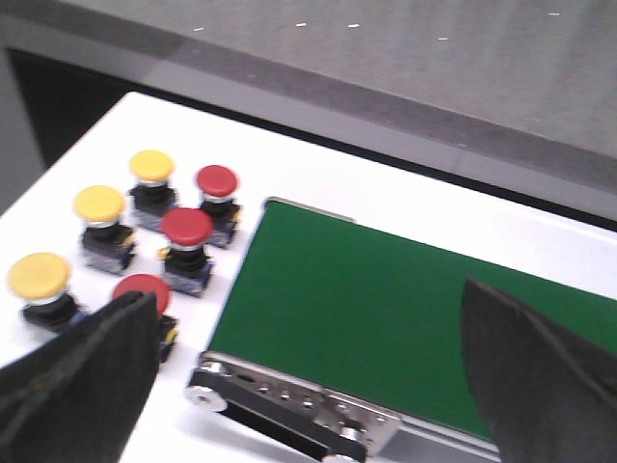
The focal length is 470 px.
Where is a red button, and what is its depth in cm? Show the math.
Pixel: (217, 180)
Endpoints: (197, 181), (237, 181)
Size in the image = 237 - 197 = 40 px
Actual size ~ 3.4 cm
Depth = focal length * actual size / size in the image = 470 * 3.4 / 40 = 40.0 cm
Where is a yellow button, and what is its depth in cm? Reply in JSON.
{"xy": [40, 275], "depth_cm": 31.1}
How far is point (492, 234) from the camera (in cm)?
52.4
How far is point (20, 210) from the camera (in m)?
0.438
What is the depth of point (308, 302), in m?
0.337
